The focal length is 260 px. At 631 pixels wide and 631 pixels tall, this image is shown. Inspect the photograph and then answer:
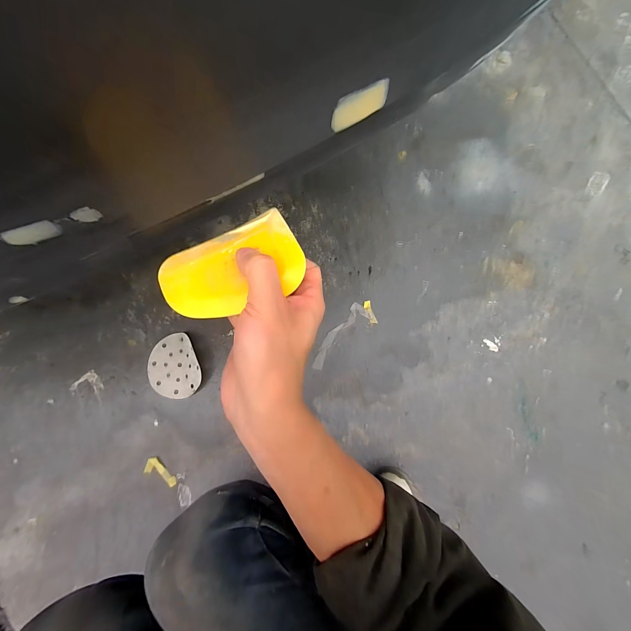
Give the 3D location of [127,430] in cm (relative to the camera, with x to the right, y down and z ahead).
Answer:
(-41.1, 25.2, 57.9)

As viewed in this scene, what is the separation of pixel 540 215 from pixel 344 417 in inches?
25.64

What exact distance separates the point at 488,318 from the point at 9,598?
1.145 metres

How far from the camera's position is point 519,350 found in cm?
57.7

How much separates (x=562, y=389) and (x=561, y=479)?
175 millimetres

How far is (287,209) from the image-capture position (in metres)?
0.653

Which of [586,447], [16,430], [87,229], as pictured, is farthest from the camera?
[16,430]

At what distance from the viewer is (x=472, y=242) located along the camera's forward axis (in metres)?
0.619

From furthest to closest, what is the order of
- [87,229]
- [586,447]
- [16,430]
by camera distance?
[16,430] > [586,447] > [87,229]

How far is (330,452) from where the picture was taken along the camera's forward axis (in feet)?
0.640

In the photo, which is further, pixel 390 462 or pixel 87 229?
pixel 390 462

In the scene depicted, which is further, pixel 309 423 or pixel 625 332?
pixel 625 332

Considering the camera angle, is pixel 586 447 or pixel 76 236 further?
pixel 586 447

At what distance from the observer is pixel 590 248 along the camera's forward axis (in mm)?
597

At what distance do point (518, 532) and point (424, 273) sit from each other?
547mm

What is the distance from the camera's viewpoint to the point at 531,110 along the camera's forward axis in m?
0.662

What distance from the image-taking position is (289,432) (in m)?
0.167

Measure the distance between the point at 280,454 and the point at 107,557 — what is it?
665 millimetres

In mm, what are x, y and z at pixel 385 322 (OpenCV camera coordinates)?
(160, 15, 602)

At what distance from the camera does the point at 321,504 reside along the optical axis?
0.628 ft

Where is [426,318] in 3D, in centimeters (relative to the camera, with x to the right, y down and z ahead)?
(25.3, 0.6, 60.1)

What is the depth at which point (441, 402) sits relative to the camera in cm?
56.8

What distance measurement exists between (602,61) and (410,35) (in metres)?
0.877
